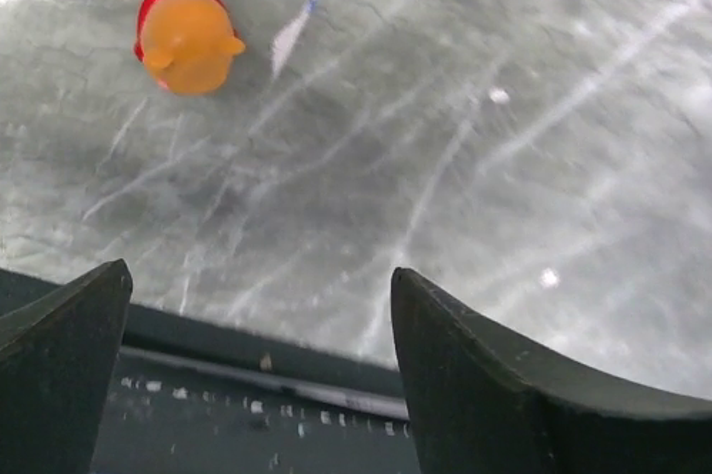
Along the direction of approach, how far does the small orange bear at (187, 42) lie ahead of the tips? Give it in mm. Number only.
34
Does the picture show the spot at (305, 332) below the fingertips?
yes
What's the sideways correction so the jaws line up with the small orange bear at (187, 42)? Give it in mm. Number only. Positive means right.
-16
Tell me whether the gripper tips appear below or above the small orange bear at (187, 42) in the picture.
below
